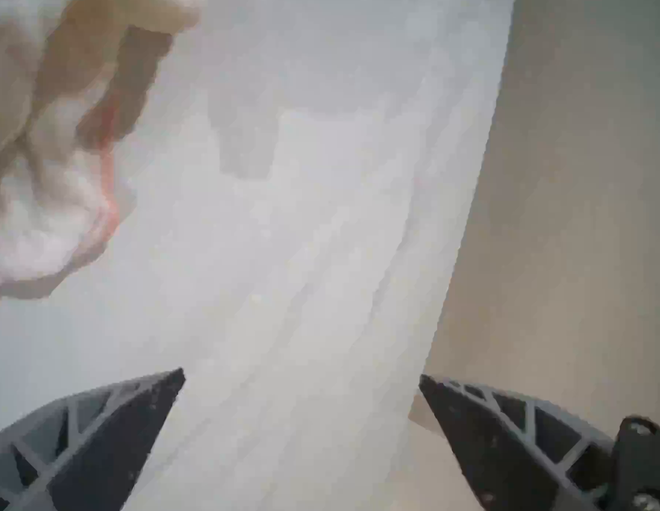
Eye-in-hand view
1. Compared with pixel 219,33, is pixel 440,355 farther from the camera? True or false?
True.
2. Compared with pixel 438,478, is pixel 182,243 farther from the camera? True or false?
False.
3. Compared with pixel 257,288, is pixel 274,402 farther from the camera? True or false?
True.
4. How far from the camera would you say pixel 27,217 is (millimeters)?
126mm.
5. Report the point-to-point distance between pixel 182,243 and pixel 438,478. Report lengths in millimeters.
1053mm.
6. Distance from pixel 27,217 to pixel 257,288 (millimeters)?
163mm.
